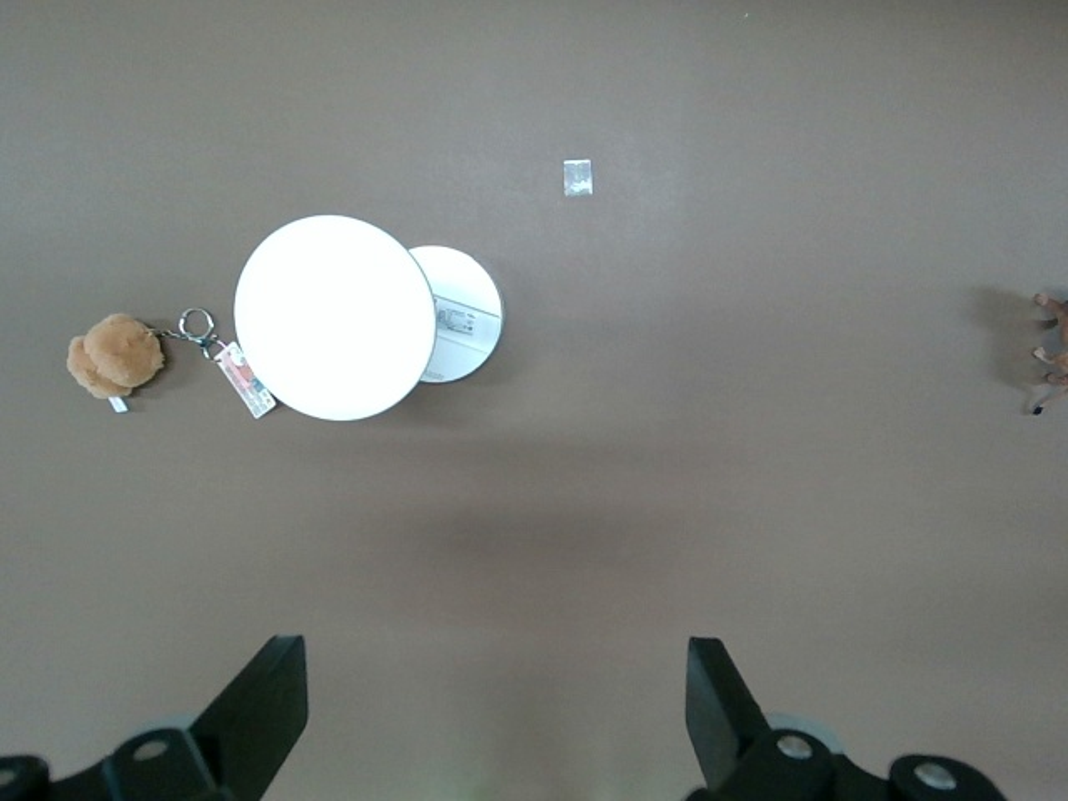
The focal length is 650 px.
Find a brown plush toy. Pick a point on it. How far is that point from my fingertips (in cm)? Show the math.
Where the fingertips would meet: at (498, 652), depth ≈ 16.4 cm
Brown plush toy: at (117, 357), depth ≈ 55.1 cm
Forward = object depth − fingertip depth = 55.1 − 16.4 = 38.7 cm
Right of the fingertips ≈ -35.2 cm
Down from the fingertips ≈ -10.5 cm
Total distance = √(forward² + right² + down²) = √(38.7² + (-35.2)² + (-10.5)²) = 53.4 cm
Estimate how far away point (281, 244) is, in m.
0.36
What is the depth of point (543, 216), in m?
0.57
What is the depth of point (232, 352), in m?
0.59
